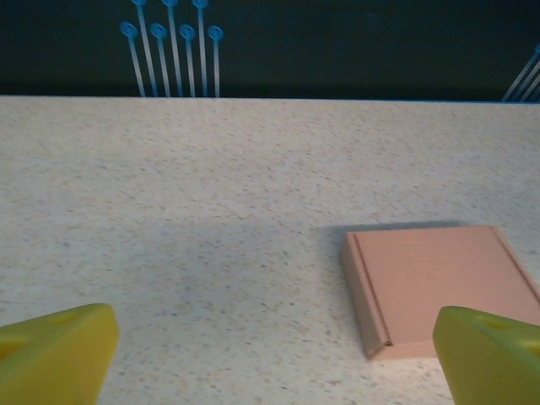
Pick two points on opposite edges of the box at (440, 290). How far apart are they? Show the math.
Actual span ≈ 15.7 cm
Opposite edges: (351, 296), (534, 285)
Apparent span = √((534 − 351)² + (296 − 285)²) = 183 px
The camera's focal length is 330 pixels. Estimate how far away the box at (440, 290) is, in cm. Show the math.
Distance from the camera = focal length × actual span ÷ apparent span = 330 × 15.7 ÷ 183 = 28.3 cm
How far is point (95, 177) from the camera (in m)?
0.370
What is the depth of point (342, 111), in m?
0.494
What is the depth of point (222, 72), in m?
0.482
